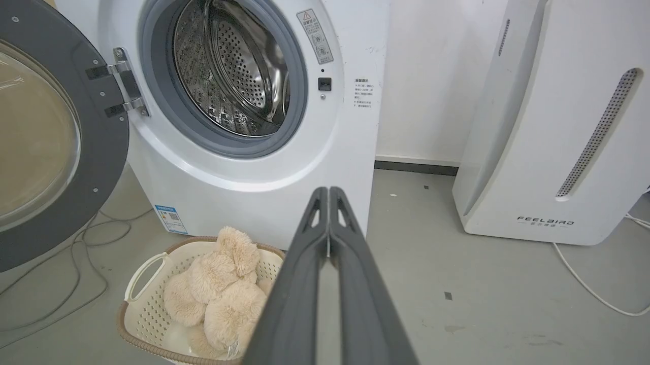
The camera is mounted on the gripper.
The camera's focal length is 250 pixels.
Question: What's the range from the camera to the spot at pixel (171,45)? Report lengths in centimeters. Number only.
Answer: 51.5

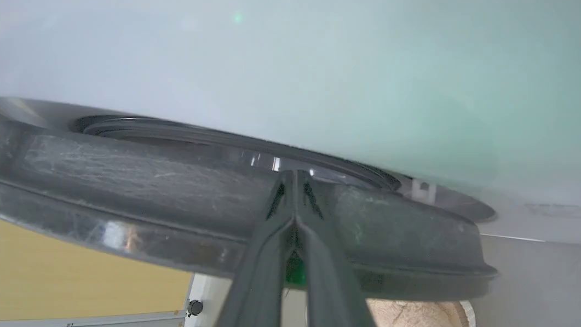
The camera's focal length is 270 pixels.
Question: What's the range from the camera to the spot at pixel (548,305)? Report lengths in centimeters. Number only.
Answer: 43.9

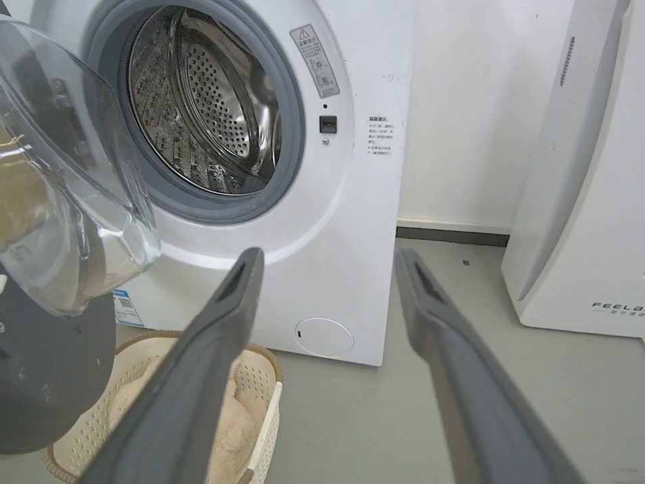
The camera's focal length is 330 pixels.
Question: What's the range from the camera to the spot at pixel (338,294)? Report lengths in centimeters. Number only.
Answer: 55.7

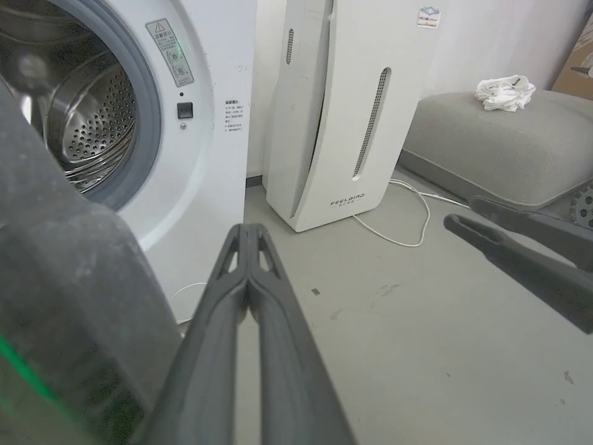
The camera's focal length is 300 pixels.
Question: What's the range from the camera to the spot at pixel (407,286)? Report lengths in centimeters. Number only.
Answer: 88.9

